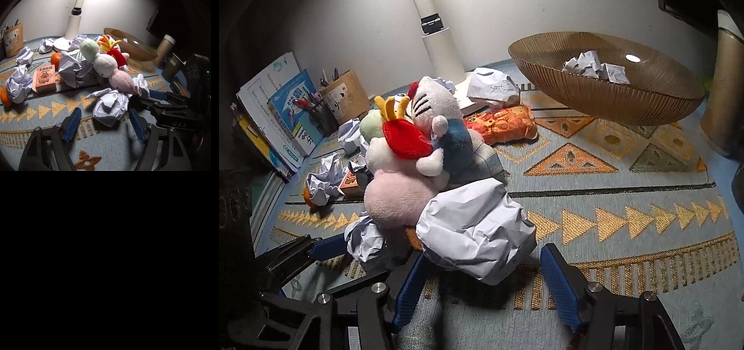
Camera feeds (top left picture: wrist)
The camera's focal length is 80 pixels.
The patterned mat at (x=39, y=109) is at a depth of 10 cm.
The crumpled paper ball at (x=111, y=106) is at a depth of 9 cm.
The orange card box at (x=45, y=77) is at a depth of 12 cm.
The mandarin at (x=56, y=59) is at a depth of 14 cm.
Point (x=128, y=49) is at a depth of 23 cm.
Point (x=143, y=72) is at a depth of 27 cm.
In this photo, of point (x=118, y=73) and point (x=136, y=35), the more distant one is point (x=136, y=35).
